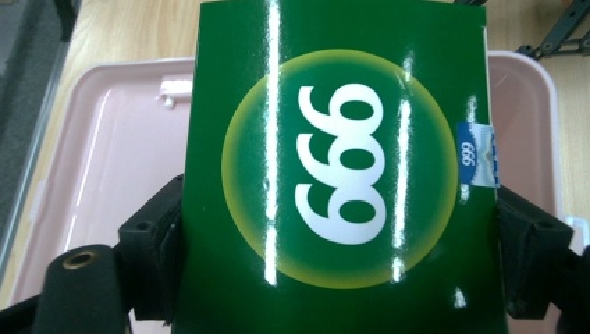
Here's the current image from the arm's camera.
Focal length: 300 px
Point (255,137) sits 7 centimetres from the camera.
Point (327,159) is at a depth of 7 centimetres.
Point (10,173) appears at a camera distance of 103 centimetres.
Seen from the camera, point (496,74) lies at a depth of 18 centimetres.
